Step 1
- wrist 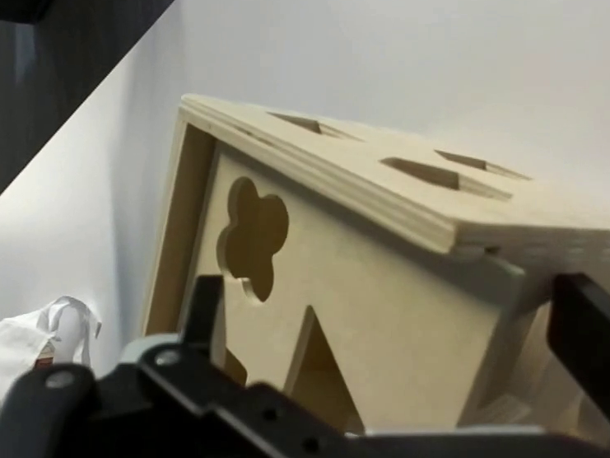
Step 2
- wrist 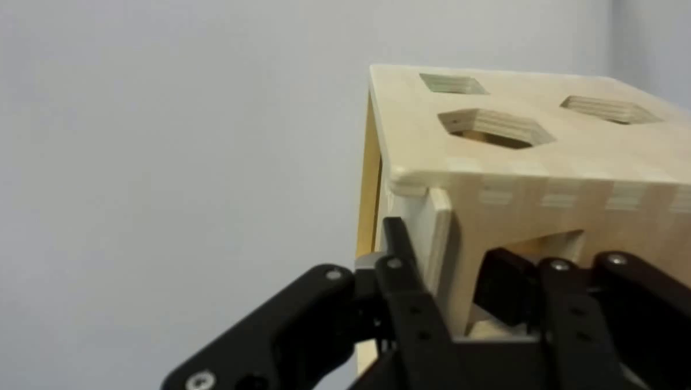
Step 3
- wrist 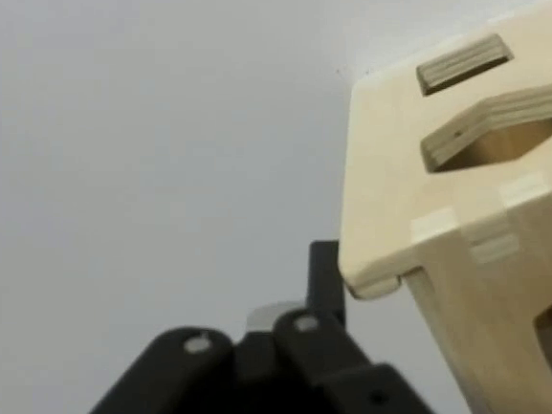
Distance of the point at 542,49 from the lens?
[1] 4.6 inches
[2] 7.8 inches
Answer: 2
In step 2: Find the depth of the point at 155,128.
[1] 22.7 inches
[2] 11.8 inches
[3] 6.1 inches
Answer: 2
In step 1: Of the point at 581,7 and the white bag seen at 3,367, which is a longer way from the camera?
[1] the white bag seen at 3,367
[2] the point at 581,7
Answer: 1
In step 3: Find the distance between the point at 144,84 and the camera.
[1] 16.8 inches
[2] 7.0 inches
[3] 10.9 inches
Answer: 3
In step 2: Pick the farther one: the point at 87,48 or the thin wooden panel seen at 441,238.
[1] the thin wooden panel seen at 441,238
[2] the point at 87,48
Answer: 2
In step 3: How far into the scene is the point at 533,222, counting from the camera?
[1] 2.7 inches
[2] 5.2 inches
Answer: 2
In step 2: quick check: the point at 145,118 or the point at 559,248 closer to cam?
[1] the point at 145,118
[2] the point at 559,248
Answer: 2
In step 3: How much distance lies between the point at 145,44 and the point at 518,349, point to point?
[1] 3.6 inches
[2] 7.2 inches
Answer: 2
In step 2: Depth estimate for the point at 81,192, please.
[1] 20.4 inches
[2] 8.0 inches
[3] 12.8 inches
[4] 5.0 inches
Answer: 3
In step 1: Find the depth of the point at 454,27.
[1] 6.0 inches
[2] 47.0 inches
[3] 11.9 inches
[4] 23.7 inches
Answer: 3
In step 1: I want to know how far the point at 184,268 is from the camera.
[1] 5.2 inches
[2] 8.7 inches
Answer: 2
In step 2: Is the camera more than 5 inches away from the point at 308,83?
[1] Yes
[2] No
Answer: 1
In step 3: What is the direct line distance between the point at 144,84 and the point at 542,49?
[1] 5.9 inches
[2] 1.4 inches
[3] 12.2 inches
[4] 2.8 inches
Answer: 1
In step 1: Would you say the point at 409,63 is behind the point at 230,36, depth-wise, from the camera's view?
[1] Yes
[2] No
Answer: 2
